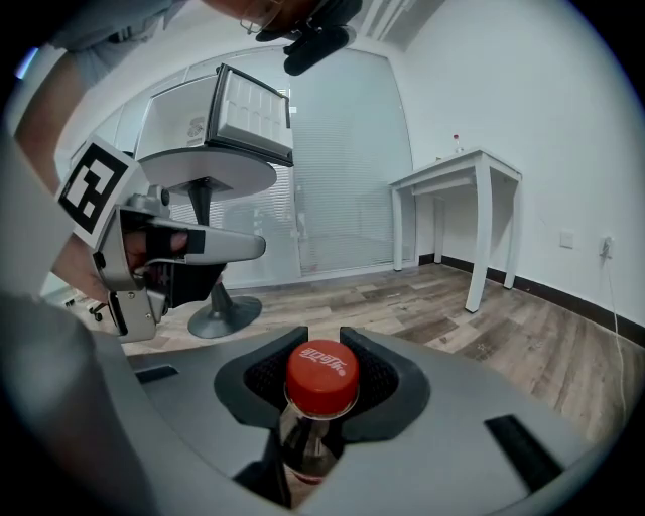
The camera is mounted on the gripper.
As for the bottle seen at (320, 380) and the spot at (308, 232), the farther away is the spot at (308, 232).
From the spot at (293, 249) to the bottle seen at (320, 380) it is 111 centimetres.
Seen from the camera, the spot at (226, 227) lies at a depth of 104 centimetres.
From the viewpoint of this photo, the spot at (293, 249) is 114 centimetres away.
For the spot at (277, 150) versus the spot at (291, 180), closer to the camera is the spot at (277, 150).
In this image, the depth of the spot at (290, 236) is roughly 112 centimetres.
